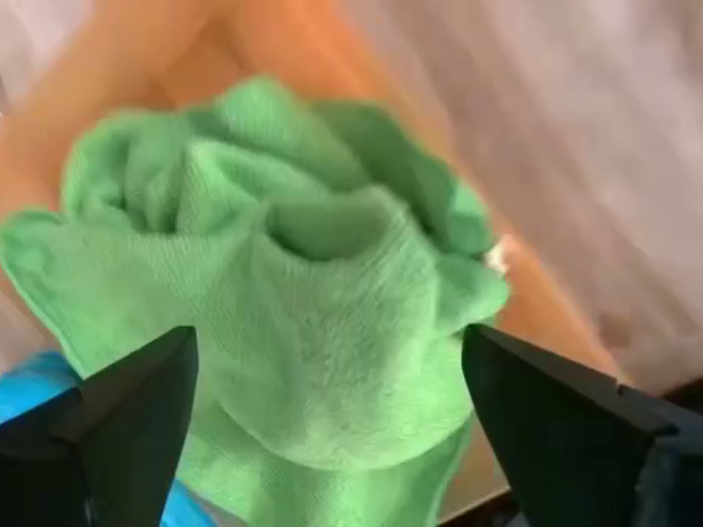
how far sideways is the green towel at <298, 294> from the tool tip
In m, please.

Left 0.007 meters

Ignoring left-right and up-down, how far ahead of the fingers along the approach axis is the green towel at <298, 294> in m?

0.050 meters

